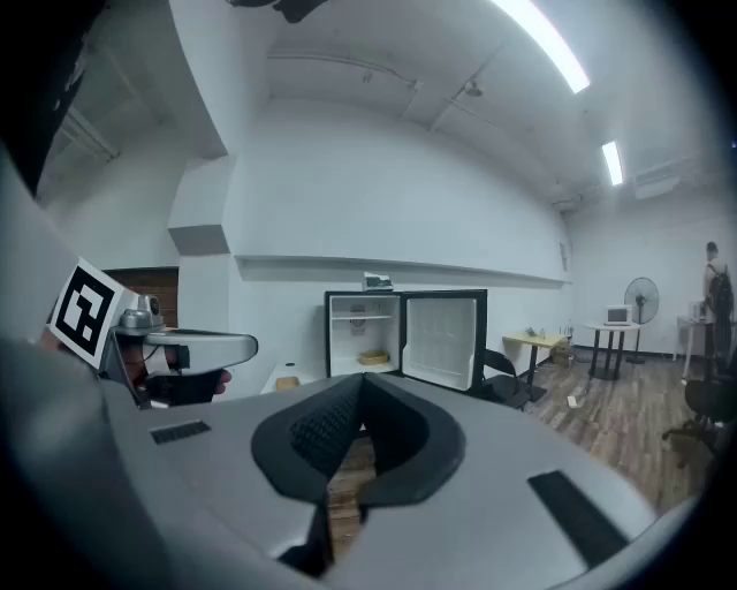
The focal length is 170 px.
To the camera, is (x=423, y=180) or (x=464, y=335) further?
(x=423, y=180)

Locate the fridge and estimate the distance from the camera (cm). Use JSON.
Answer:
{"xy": [397, 334], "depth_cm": 94.6}

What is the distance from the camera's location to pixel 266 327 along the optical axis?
109.9 cm

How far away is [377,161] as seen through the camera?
1247 mm

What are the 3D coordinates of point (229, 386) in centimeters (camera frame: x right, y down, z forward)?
(-97.3, 66.8, 94.1)

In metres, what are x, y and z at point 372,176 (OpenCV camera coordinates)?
(0.033, -0.902, 1.224)

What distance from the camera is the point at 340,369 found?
3.018 feet

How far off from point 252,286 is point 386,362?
3.393 ft

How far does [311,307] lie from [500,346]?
83.93 inches

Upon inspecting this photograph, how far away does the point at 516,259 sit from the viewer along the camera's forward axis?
177.3 centimetres

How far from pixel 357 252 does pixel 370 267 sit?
0.219 meters

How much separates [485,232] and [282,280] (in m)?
1.973

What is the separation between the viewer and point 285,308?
3.767ft

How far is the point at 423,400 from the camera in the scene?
74mm

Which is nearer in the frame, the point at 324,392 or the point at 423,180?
the point at 324,392

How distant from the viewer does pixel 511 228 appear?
1780 mm

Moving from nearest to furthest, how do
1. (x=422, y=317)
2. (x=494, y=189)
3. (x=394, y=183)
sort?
(x=422, y=317), (x=394, y=183), (x=494, y=189)

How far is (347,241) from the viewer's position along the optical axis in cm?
113.8
